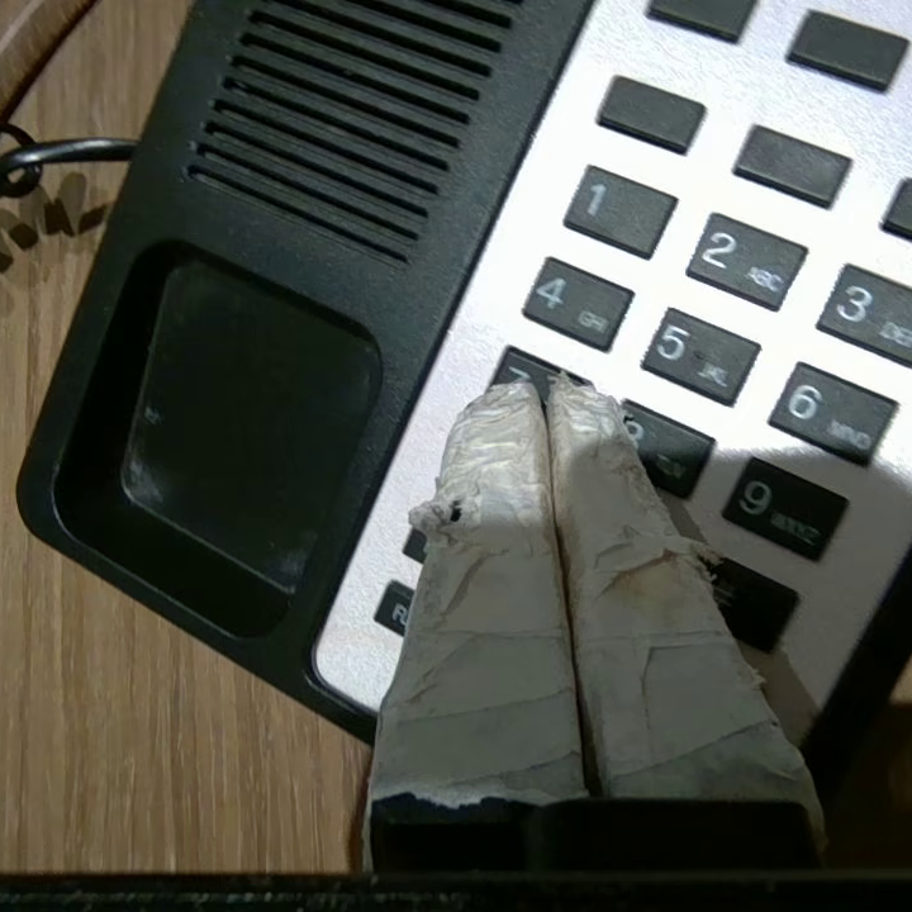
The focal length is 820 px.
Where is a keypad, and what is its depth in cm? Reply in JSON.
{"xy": [747, 293], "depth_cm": 11.9}
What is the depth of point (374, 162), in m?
0.137
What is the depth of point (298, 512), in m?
0.151
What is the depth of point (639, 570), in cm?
8.8
